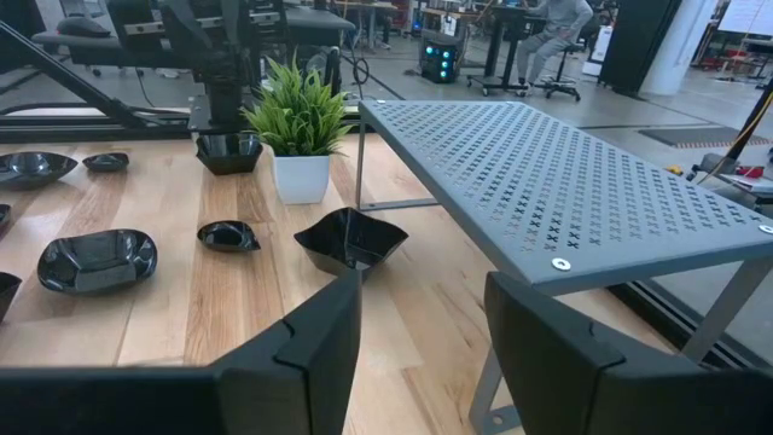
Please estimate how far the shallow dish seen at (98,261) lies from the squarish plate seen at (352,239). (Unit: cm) 22.9
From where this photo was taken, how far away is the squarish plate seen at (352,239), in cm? 41.3
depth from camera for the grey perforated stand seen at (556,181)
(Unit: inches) 11.7
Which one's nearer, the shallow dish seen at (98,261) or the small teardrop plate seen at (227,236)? shallow dish
